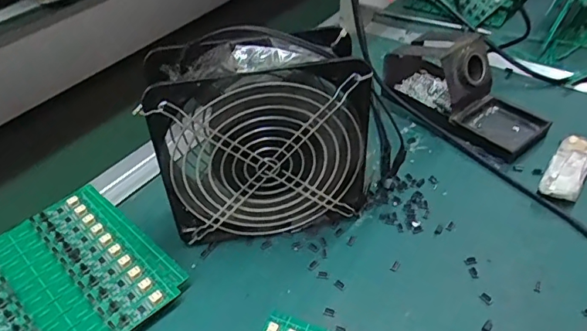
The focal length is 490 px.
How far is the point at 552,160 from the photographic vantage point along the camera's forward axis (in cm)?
41.9

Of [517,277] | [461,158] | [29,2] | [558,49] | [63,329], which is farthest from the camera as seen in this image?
[29,2]

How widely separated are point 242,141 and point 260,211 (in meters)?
0.070

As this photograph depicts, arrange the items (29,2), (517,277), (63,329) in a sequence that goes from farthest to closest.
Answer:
(29,2) → (517,277) → (63,329)

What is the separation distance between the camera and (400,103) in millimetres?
509

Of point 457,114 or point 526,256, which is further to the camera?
point 457,114

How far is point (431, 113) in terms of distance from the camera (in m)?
0.489

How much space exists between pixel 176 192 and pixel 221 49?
0.106m

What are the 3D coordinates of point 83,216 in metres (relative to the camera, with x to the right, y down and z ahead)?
(-0.169, 0.041, 0.395)

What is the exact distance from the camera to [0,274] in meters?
0.354

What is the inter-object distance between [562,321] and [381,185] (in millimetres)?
170

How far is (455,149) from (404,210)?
0.329 feet

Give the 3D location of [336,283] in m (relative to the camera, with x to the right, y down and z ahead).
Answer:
(0.032, 0.087, 0.362)

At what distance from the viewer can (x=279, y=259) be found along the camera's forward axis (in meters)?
0.383

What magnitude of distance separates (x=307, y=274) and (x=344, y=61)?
0.526ft

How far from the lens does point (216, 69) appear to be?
1.057 ft

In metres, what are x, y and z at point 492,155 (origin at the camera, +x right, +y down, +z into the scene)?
(0.185, -0.010, 0.455)

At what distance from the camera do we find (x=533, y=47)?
0.597m

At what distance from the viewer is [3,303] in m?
0.338

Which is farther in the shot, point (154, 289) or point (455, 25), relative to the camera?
point (455, 25)

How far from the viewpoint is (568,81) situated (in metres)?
0.543

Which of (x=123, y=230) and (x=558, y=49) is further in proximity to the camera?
(x=558, y=49)

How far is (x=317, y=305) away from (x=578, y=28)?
542 mm
